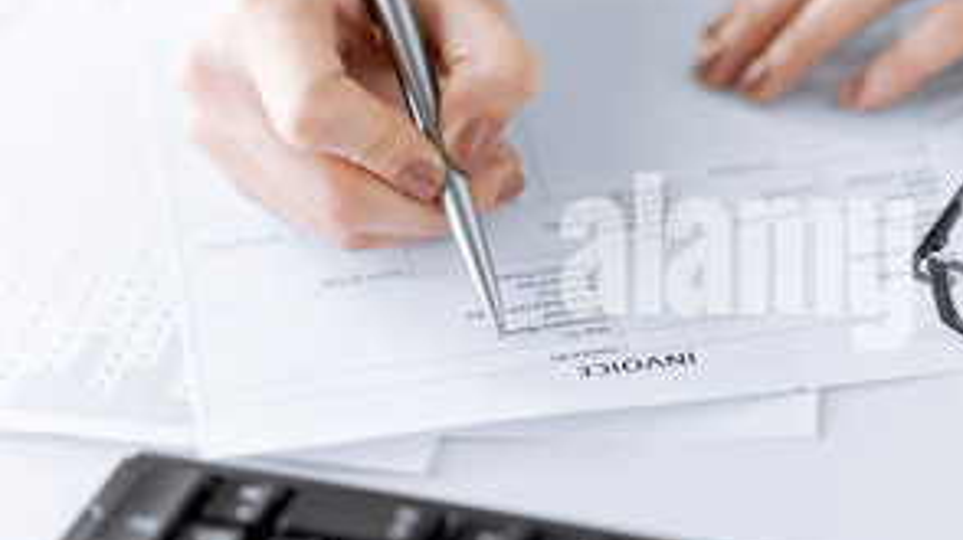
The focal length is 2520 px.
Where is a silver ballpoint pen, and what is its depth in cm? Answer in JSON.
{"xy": [414, 76], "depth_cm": 61.9}
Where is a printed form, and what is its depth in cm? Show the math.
Location: (604, 184)
Edge pixels: (198, 387), (918, 106)
Apparent size = sqrt((918 - 198)**2 + (387 - 106)**2) = 773 px
True size ~ 19.3 cm
Depth = focal length * true size / apparent size = 2520 * 19.3 / 773 = 62.9 cm
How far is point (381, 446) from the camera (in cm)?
58.1
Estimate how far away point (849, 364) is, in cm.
59.6
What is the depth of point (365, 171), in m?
0.620
